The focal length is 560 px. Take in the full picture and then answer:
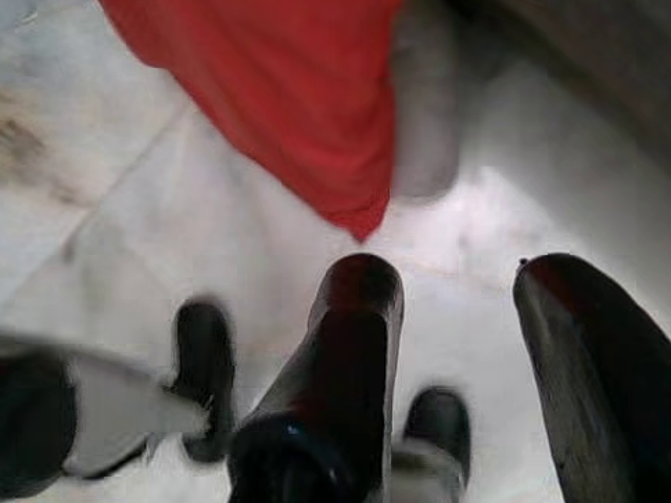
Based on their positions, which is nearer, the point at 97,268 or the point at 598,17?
the point at 598,17

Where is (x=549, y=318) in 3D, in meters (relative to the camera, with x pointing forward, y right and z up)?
(0.087, 0.034, -0.011)

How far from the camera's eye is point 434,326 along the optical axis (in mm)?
613

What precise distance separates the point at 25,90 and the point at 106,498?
0.529 meters

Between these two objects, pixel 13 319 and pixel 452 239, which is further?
pixel 13 319

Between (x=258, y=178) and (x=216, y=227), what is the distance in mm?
78

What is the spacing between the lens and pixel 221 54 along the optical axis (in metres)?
0.303

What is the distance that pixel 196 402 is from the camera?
22.40 inches

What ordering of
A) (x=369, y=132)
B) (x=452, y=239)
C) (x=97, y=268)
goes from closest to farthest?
(x=369, y=132)
(x=452, y=239)
(x=97, y=268)

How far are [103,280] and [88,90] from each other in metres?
0.243

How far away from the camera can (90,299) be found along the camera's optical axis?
71.7 cm

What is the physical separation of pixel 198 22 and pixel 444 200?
388 mm

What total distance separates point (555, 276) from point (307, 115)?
0.276 m

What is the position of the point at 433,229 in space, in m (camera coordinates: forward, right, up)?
(0.616, 0.107, 0.025)

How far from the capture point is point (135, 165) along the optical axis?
0.702 metres

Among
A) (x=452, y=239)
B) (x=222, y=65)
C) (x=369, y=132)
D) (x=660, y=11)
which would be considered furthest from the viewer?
(x=452, y=239)

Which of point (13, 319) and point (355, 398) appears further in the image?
point (13, 319)

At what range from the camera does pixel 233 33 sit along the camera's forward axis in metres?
0.271

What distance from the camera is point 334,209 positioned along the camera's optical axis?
0.567 meters

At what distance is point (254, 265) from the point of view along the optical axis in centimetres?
66.4

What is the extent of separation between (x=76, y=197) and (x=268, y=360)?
0.323 metres

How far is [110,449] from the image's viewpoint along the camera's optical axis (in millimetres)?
417

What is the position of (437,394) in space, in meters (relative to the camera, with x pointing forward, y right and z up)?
(0.607, 0.110, -0.155)
